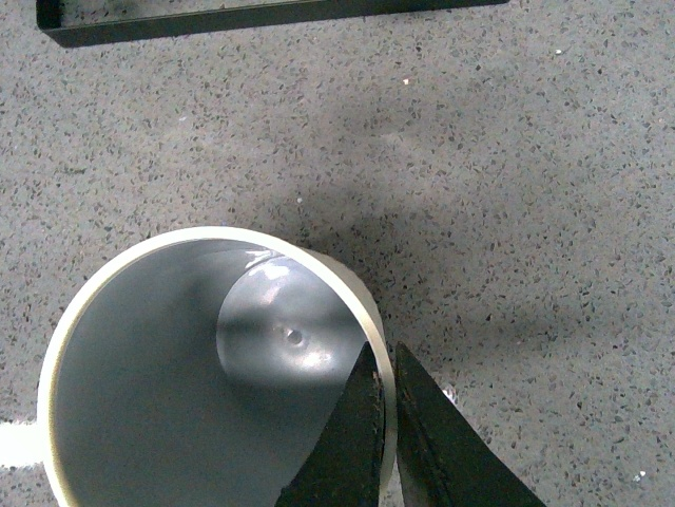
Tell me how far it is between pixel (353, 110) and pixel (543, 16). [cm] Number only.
9.9
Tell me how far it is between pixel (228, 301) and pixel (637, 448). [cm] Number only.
18.1
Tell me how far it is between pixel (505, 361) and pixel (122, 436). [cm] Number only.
14.8
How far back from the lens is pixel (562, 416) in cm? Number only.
17.7
